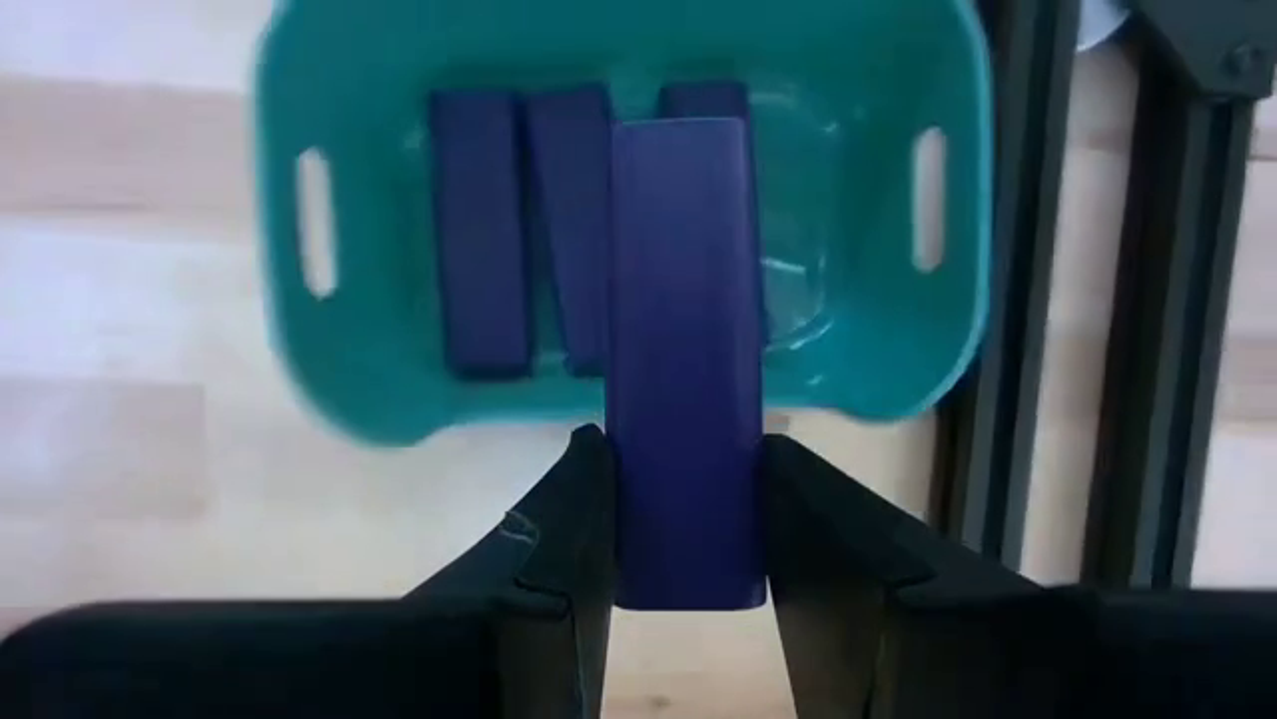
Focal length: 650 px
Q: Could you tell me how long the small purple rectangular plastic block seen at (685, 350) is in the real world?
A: 72 millimeters
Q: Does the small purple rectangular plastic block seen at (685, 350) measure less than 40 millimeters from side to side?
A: Yes
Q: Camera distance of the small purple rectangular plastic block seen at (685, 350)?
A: 96 millimeters
